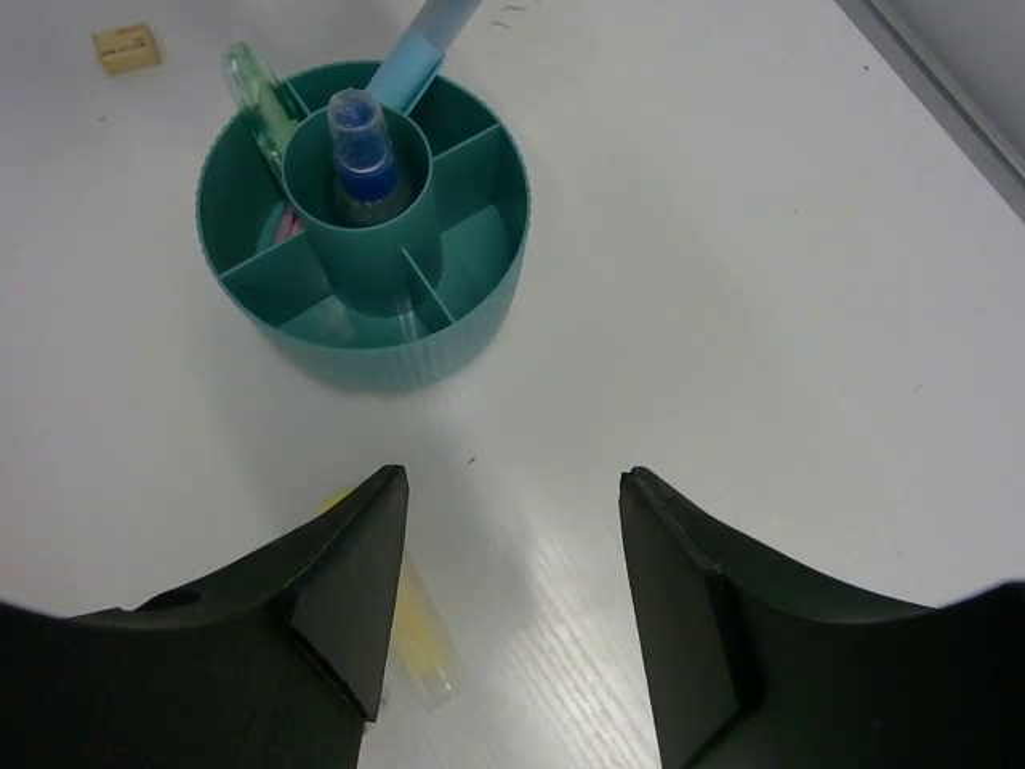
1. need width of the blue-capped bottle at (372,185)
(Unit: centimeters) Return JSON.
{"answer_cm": 2.3}
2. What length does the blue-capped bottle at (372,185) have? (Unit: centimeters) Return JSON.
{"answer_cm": 5.4}
